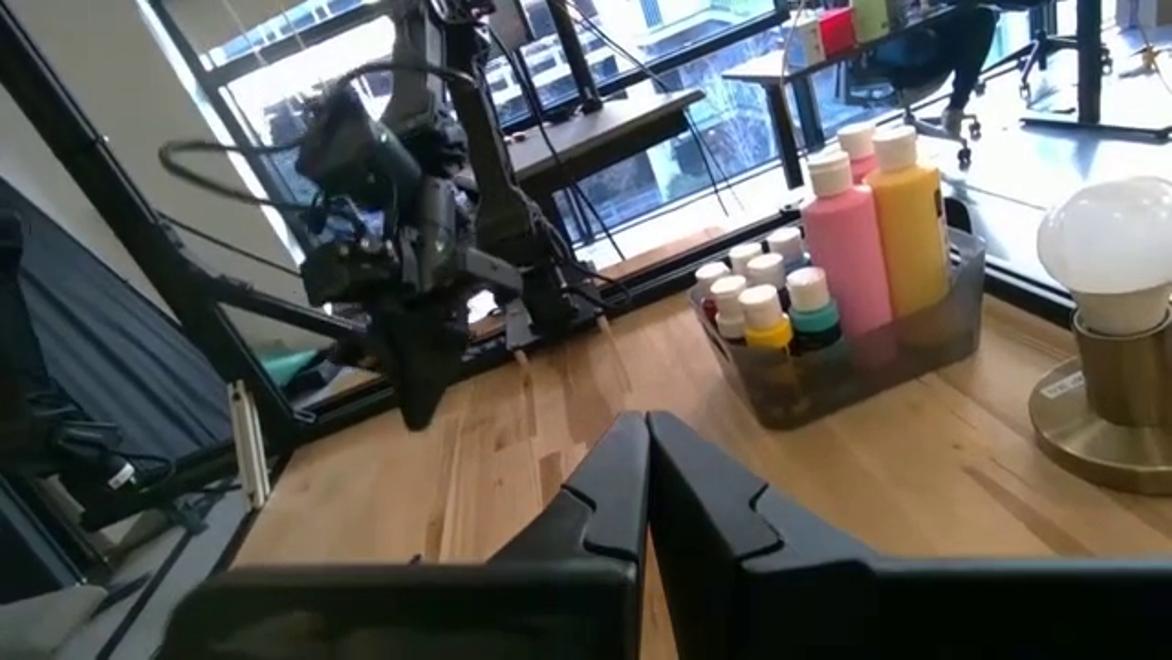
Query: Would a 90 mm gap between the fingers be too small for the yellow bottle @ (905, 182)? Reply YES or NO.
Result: NO.
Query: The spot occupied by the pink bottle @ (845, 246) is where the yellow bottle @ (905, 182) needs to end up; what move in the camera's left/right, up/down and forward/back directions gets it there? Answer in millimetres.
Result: left: 36; down: 42; forward: 14
